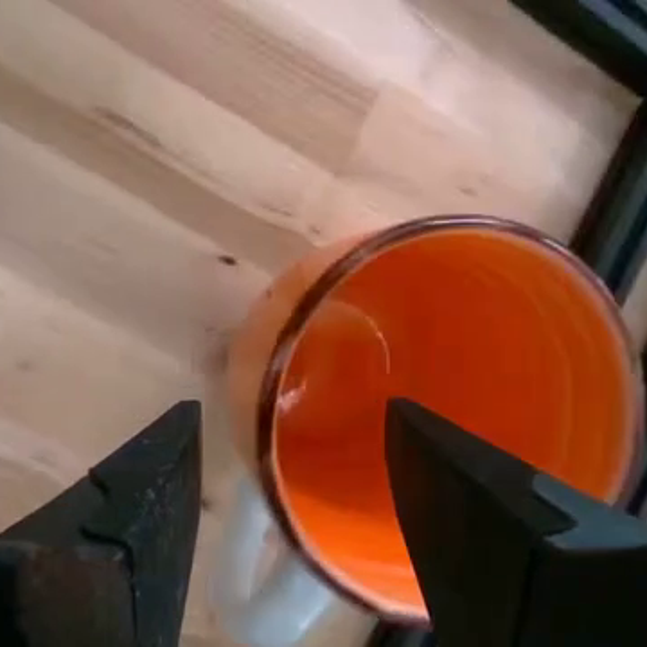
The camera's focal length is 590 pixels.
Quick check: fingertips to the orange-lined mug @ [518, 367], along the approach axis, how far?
5.0 centimeters
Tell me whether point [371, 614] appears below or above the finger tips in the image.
below
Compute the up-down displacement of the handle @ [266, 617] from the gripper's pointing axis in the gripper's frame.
13.0 centimeters down
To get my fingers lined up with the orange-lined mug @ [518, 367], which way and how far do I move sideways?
6.4 centimeters to the right
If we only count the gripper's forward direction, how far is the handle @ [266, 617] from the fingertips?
7.6 centimeters
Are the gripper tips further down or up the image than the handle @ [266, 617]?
up
